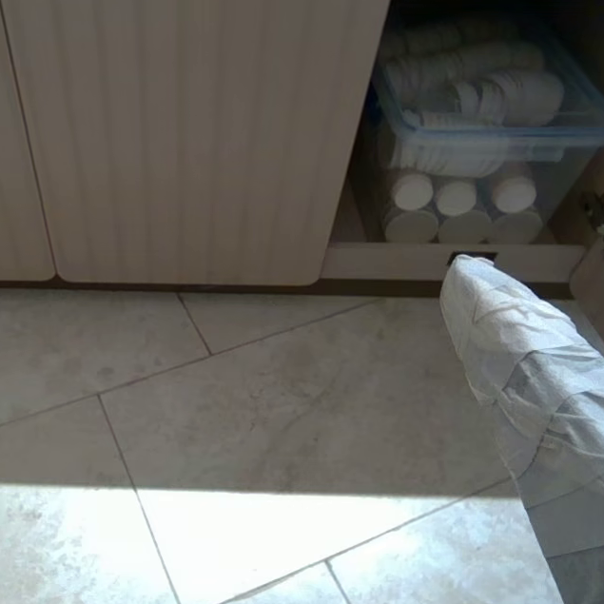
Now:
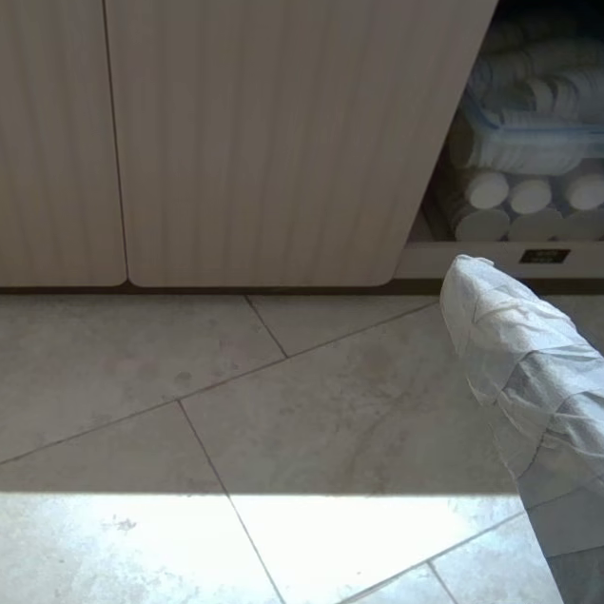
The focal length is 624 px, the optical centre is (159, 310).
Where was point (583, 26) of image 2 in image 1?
[521, 29]
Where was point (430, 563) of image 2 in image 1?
[328, 562]
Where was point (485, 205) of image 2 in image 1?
[411, 207]
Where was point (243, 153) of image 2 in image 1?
[155, 150]
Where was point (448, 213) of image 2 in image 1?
[380, 214]
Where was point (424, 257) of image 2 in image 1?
[354, 257]
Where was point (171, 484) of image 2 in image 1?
[81, 477]
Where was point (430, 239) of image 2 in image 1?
[362, 239]
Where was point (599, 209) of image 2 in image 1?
[527, 213]
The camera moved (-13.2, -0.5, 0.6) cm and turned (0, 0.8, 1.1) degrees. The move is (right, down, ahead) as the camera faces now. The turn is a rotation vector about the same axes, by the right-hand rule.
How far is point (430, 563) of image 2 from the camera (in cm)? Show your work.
Match in image 1: (328, 562)
Lens distortion: small
Corrected for the turn = (328, 562) rotated by (0, -0.8, -1.1) degrees = (323, 558)
Parallax in x = 323 − 430 = -107 px
Pixels from centre = 323 − 159 = 164 px
Depth = (focal length × move right − pixels from centre × move ahead) ÷ parallax = (624 × (-13.2) − 164 × 0.6) ÷ (-107) = (-8236.8 − 98.4) ÷ (-107) = -8335.2 ÷ (-107) = 77.9 cm
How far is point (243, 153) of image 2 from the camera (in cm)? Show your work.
Match in image 1: (155, 150)
Lens distortion: small
Corrected for the turn = (155, 150) rotated by (0, -0.8, -1.1) degrees = (143, 150)
Parallax in x = 143 − 243 = -100 px
Pixels from centre = 143 − 159 = -16 px
Depth = (focal length × move right − pixels from centre × move ahead) ÷ parallax = (624 × (-13.2) − (-16) × 0.6) ÷ (-100) = (-8236.8 − (-9.6)) ÷ (-100) = -8227.2 ÷ (-100) = 82.3 cm
